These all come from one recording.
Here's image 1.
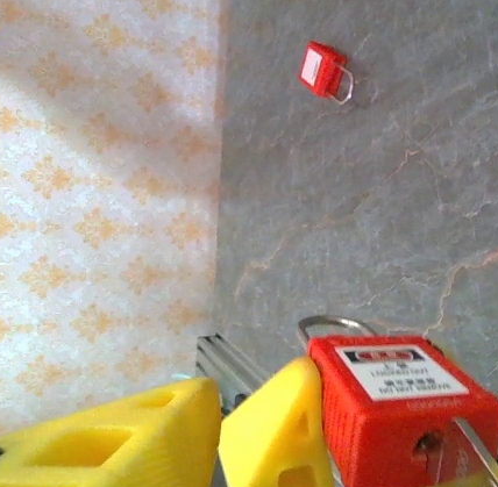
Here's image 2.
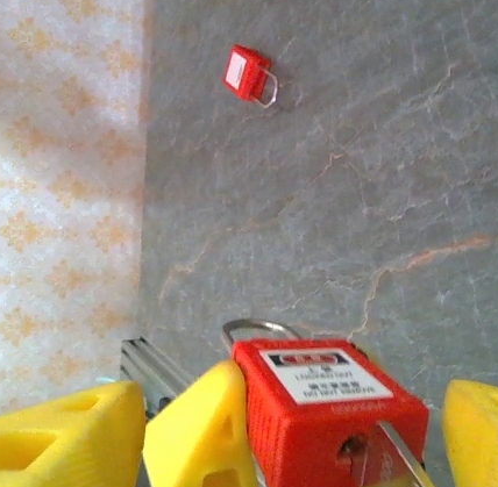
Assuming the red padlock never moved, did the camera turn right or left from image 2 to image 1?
Left

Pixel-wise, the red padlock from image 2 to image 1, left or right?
Right

